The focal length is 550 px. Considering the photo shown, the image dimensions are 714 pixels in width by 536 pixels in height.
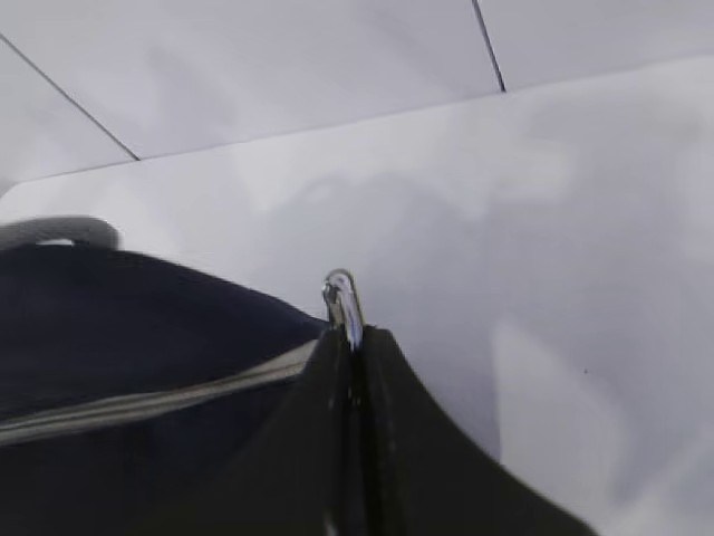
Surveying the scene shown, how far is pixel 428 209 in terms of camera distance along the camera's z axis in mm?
371

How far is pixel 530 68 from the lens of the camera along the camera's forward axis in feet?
1.217

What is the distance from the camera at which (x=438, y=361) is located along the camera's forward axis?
30.9 cm

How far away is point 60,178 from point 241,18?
38.7cm

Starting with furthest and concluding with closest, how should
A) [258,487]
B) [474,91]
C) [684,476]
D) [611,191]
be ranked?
[474,91] > [611,191] > [684,476] > [258,487]

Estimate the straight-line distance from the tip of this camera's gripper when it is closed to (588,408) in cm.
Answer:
18.5

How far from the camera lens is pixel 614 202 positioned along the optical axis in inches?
12.25

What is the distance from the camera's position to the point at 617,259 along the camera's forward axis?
293mm

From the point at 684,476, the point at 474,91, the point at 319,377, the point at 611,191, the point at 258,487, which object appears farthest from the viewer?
the point at 474,91

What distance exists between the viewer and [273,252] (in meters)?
0.418

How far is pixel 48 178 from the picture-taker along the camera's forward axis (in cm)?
67.1

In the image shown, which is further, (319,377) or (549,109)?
(549,109)

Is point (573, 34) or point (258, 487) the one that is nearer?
point (258, 487)

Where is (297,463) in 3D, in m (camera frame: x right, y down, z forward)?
(-0.008, 0.028, 0.070)

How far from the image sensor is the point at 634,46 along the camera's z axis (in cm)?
33.8

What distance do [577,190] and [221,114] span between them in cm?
31.4

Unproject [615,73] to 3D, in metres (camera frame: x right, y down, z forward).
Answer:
(0.165, -0.113, 0.357)

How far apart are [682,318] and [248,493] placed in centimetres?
26.0

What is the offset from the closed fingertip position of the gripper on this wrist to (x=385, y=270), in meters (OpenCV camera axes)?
(0.018, -0.010, 0.239)

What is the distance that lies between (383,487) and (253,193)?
1.378ft

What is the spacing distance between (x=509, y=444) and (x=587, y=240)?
0.120 meters

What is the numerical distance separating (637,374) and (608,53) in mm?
204

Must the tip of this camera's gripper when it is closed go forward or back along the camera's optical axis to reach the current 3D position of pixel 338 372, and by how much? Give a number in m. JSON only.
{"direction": "back", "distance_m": 0.026}

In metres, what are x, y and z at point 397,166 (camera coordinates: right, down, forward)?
(0.028, -0.060, 0.406)

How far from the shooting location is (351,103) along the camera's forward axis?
1.445 ft

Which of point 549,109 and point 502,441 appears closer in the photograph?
point 502,441

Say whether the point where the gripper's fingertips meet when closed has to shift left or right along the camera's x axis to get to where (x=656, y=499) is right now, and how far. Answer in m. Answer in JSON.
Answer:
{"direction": "right", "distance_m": 0.125}
